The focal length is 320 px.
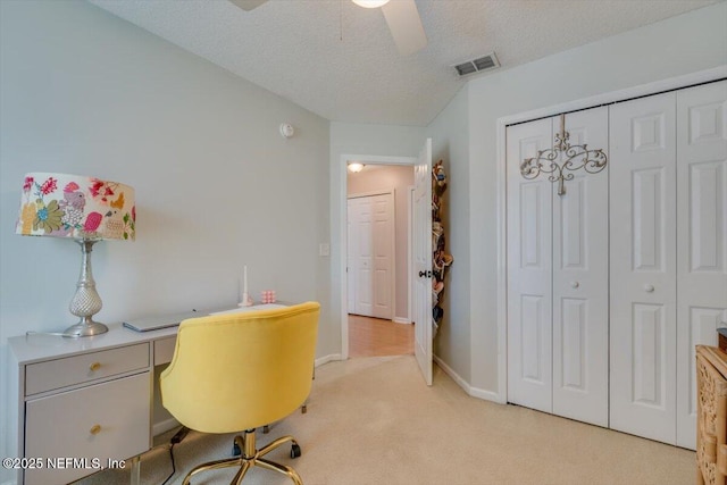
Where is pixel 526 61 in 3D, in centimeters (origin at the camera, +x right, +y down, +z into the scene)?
(111, -123, 217)

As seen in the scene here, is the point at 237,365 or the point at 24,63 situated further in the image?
the point at 24,63

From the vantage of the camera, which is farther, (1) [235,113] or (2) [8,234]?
(1) [235,113]

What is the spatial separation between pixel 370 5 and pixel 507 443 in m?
2.27

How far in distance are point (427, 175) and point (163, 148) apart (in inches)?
72.9

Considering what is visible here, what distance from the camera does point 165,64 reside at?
1.97 m

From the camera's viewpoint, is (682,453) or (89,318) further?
(682,453)

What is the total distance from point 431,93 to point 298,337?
2279 mm

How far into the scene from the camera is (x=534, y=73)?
2174mm

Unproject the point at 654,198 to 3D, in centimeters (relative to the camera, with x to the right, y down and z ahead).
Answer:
(168, -25, 183)

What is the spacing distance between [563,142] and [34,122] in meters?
2.92

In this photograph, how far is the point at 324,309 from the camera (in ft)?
10.3

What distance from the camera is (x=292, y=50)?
206 centimetres

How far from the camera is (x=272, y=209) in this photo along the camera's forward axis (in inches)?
104

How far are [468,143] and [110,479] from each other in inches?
115

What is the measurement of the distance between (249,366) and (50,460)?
30.0 inches

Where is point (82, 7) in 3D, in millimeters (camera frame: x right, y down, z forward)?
(-1454, -1216, 1646)

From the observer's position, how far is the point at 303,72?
2326 millimetres

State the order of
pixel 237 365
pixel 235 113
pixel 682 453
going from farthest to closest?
1. pixel 235 113
2. pixel 682 453
3. pixel 237 365

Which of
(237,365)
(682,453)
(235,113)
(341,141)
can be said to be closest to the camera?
(237,365)

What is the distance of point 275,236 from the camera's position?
2664 mm

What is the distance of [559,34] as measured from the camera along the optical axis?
1905 mm

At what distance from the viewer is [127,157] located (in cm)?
181
